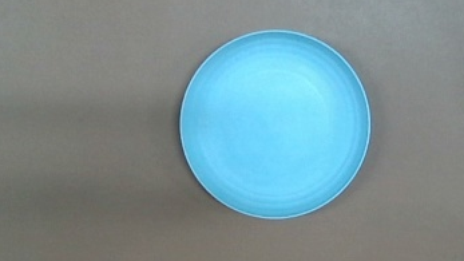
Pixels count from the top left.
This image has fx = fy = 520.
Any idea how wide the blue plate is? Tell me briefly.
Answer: 0.201 metres or so.
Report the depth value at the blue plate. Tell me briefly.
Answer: Estimated at 0.559 metres.
